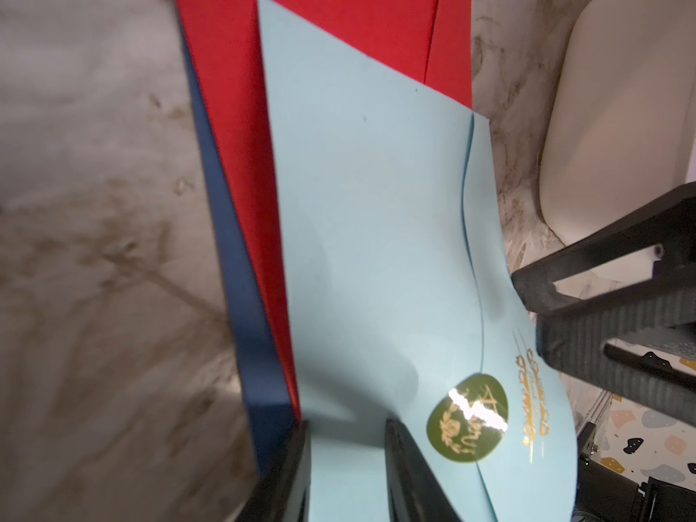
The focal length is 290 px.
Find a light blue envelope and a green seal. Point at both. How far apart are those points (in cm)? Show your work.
Light blue envelope: at (375, 155), depth ≈ 8.8 cm
Green seal: at (468, 419), depth ≈ 9.3 cm
Gap across the image ≈ 8.3 cm
Depth gap = 9.3 - 8.8 = 0.5 cm
Distance = sqrt(gap across the image^2 + depth gap^2) = sqrt(8.3^2 + 0.5^2) = 8.3 cm
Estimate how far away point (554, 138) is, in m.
0.18
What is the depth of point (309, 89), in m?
0.07
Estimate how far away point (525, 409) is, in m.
0.10
